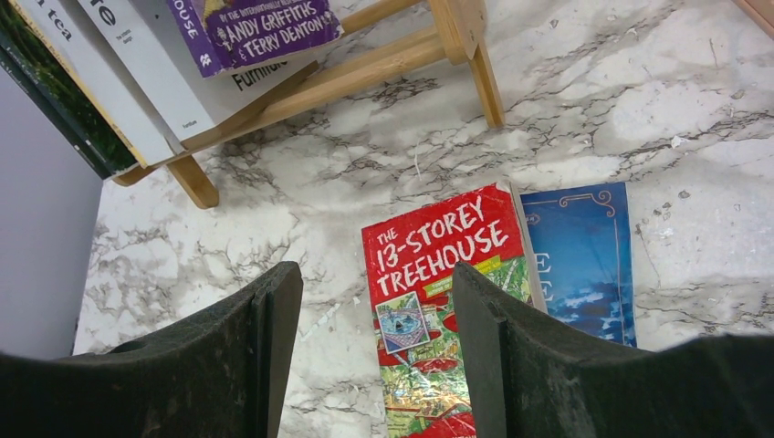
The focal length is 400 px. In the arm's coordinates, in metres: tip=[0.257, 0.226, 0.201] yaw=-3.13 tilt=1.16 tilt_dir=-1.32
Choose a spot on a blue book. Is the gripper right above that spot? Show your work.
Blue book: pixel (576, 216)
Spot straight below the gripper: (497, 292)
Gap right in the picture ≈ 0.064 m
Gap up in the picture ≈ 0.045 m
Picture right, in the arm's axes = (cos(yaw), sin(yaw)) = (cos(-3.13), sin(-3.13)) = (-1.000, -0.012)
Picture up, in the arm's axes = (-sin(yaw), cos(yaw)) = (0.012, -1.000)
Move = gap right * picture right + gap up * picture up = 0.064 * (-1.000, -0.012) + 0.045 * (0.012, -1.000) = (-0.063, -0.046) m
Target = tip + move = (0.257, 0.226) + (-0.063, -0.046) = (0.194, 0.180) m
Distance to move = sqrt((-0.063)^2 + (-0.046)^2) = 0.078 m
Lined up (within 0.02 m)? 0.078 >= 0.02, so no
